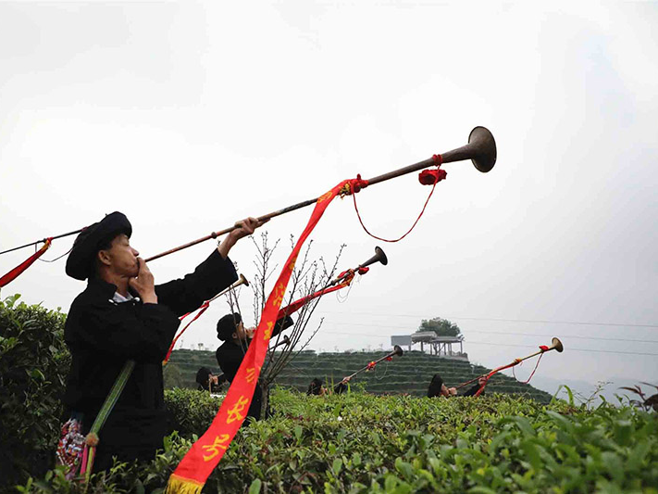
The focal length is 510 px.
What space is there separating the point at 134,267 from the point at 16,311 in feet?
4.14

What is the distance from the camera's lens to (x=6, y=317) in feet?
9.45

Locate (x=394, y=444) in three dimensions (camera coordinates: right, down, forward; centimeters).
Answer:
(24, 72, 186)

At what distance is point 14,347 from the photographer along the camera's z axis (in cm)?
281

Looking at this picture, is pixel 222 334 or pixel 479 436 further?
pixel 222 334

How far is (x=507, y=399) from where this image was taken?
4.87m

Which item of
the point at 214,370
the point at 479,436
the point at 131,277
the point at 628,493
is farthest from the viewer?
the point at 214,370

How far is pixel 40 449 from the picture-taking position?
2846 millimetres

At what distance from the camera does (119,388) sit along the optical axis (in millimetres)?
2055

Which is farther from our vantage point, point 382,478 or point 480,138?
point 480,138

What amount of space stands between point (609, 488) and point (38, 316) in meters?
3.25

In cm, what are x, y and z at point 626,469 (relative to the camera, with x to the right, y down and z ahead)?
(62, 46, 107)

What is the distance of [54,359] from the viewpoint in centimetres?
331

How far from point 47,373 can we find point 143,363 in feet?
4.88

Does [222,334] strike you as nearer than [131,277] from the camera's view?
No

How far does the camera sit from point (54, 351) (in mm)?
3215

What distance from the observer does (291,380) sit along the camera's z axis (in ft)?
76.3

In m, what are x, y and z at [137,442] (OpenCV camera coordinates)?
(-0.78, 0.80, 2.04)

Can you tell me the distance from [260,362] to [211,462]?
0.51 m

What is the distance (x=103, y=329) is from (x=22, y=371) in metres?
1.24

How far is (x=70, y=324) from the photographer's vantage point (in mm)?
2129

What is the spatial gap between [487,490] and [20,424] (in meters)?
2.64

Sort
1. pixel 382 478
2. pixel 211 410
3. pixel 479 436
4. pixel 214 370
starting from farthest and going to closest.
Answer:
pixel 214 370 → pixel 211 410 → pixel 479 436 → pixel 382 478
